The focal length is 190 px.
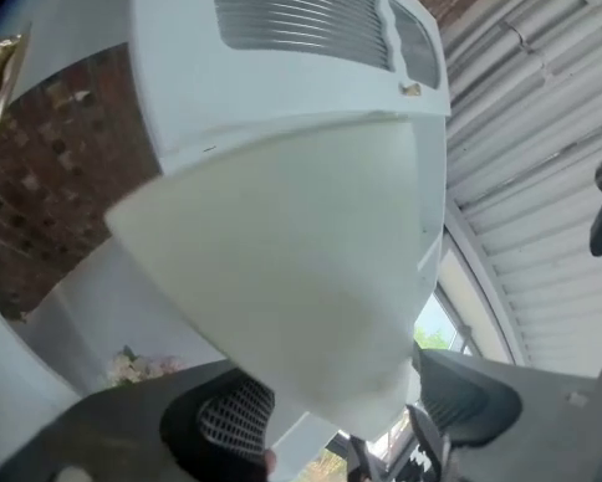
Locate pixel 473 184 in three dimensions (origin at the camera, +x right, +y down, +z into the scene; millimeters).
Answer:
(1269, -465, 1027)

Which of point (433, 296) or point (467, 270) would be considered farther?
point (433, 296)

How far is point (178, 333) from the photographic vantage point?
50.7 cm

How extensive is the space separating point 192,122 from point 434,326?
6.237 feet

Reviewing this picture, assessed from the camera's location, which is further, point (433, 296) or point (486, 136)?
point (433, 296)

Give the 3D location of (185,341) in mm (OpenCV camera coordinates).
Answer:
(-363, 293, 506)

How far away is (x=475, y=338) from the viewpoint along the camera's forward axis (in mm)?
1216

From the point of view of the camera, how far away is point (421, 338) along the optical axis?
1.210 m

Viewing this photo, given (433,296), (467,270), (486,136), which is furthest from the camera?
(433,296)

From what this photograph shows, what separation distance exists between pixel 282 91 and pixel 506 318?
2.120 metres

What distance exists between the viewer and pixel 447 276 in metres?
1.277

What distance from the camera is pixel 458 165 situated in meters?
1.061

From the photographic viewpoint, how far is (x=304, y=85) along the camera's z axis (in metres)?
0.135

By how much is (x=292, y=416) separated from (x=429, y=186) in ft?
2.300

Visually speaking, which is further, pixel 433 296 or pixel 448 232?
pixel 433 296

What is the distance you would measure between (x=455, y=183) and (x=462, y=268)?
2.308ft

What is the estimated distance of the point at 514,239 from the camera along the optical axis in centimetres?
88.4

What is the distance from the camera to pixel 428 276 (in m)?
0.656

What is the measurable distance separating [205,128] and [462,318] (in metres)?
2.127

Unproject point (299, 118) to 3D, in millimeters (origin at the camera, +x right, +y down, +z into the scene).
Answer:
(-5, -106, 150)

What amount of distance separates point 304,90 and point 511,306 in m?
2.246

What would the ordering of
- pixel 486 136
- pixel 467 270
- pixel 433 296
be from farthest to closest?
pixel 433 296, pixel 467 270, pixel 486 136

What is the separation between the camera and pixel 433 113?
0.294m
